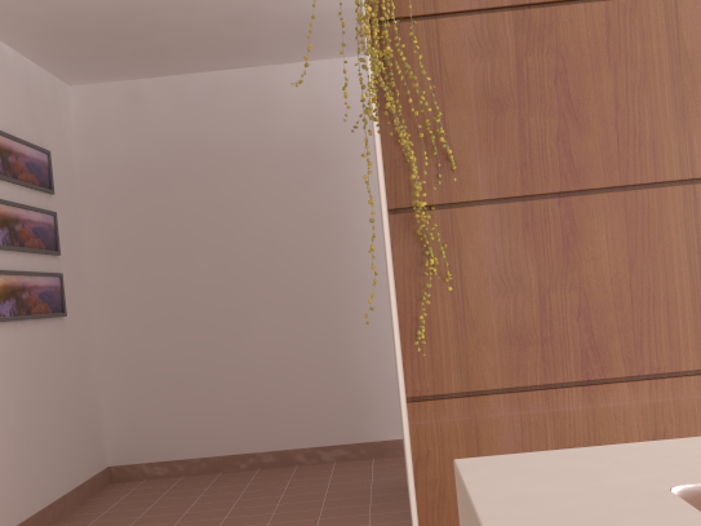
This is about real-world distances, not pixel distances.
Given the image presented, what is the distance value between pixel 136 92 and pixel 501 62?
16.7 feet

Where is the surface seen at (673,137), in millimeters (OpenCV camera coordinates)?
(676, -262, 2411)

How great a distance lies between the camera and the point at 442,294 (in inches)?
95.2

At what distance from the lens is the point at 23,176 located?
604cm

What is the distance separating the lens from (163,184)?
719cm

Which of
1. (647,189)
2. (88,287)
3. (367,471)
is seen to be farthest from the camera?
(88,287)

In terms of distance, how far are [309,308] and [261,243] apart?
1.65 ft

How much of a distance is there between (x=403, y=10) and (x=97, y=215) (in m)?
5.06

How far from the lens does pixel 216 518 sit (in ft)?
18.3

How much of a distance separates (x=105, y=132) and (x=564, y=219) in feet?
17.2

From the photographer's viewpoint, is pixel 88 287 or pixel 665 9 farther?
pixel 88 287

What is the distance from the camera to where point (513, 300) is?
2.41 meters

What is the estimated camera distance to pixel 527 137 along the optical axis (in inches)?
95.3

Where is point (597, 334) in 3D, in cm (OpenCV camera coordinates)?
(52, 15, 241)

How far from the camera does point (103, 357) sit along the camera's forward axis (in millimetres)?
7177

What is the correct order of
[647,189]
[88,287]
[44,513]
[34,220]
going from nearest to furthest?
[647,189]
[44,513]
[34,220]
[88,287]

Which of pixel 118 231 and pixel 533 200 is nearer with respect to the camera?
pixel 533 200

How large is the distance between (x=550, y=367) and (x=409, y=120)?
60 centimetres

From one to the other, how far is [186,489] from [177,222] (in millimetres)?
1677

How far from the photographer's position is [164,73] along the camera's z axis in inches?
280

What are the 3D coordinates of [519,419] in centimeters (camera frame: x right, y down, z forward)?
(36, 33, 241)

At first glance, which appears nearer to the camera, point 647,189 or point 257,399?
point 647,189

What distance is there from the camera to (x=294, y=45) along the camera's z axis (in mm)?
6711
